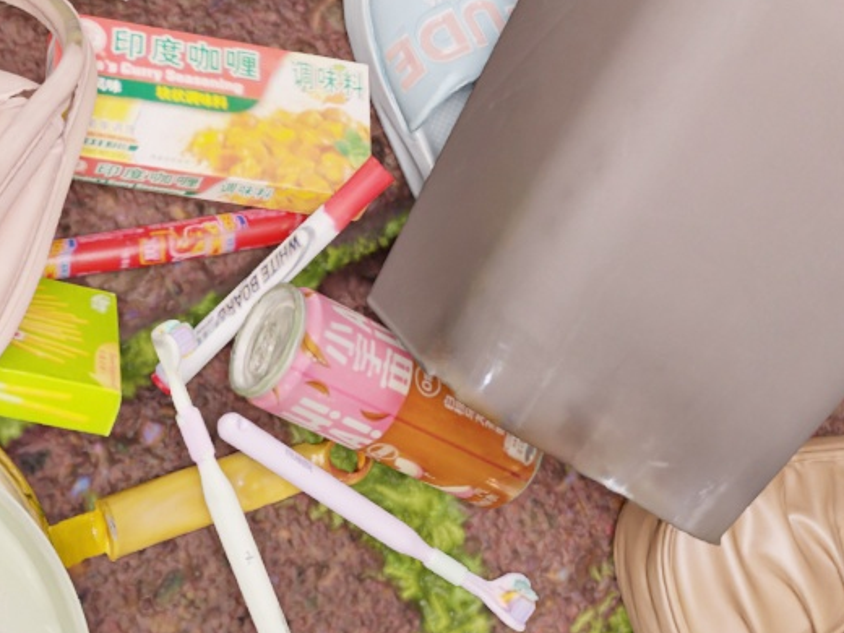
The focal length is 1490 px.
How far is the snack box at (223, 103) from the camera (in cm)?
70.6
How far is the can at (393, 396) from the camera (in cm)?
68.6
